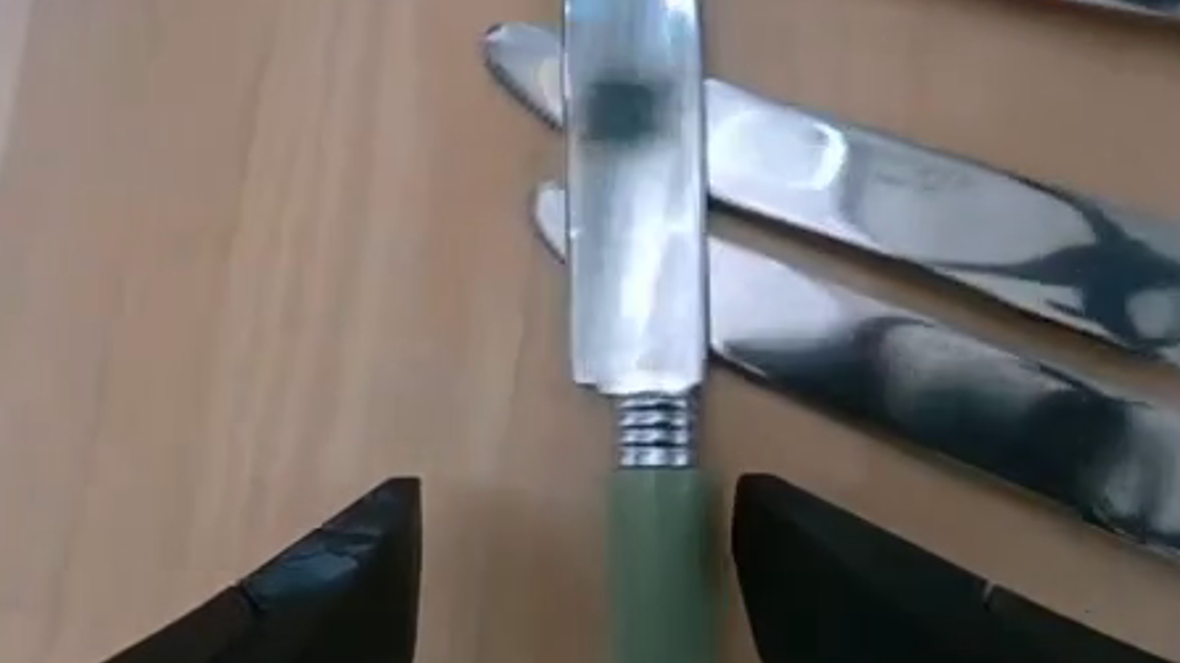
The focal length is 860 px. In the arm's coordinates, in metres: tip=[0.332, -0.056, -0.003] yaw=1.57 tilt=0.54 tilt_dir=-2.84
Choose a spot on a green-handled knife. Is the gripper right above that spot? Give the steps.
Green-handled knife: pixel (655, 608)
Spot straight below the gripper: (580, 525)
Gap right in the image ≈ 0.010 m
Gap up in the image ≈ -0.011 m
Image right, in the arm's axes = (cos(yaw), sin(yaw)) = (cos(1.57), sin(1.57)) = (0.001, 1.000)
Image up, in the arm's axes = (-sin(yaw), cos(yaw)) = (-1.000, 0.001)
Move = gap right × image right + gap up × image up = 0.010 × (0.001, 1.000) + (-0.011) × (-1.000, 0.001) = (0.011, 0.010) m
New position = tip + move = (0.332, -0.056) + (0.011, 0.010) = (0.343, -0.046) m
Distance to move = √(0.011² + 0.010²) = 0.015 m
Lined up (within 0.02 m)? 0.015 < 0.02, so yes
